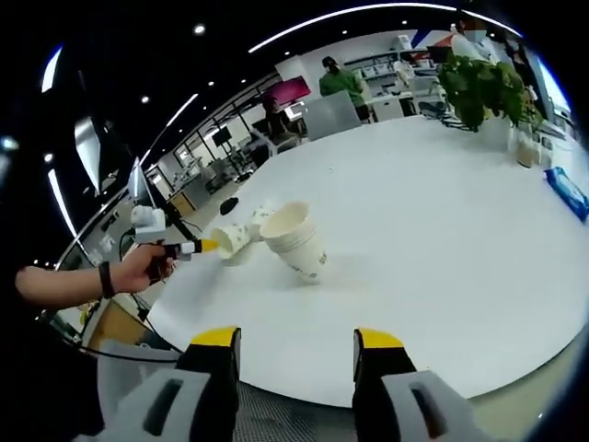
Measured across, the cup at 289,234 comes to 6 cm.
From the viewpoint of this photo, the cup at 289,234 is 22 cm away.
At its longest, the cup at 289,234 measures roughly 11 cm.
